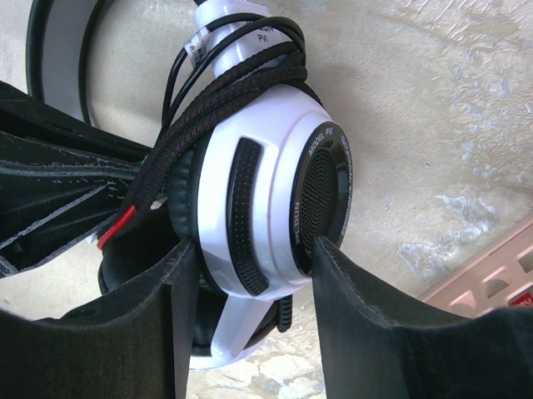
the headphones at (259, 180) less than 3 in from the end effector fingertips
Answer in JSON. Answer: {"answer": true}
